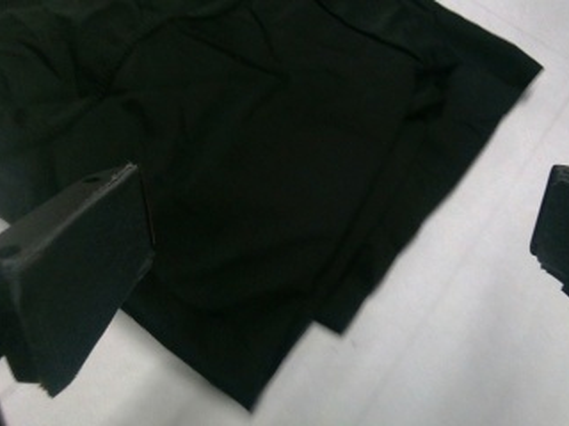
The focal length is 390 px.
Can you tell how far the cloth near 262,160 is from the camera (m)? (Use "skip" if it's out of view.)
0.148 metres
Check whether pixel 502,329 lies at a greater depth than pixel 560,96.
no
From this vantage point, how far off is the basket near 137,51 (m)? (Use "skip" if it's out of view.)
skip
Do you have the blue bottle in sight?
no
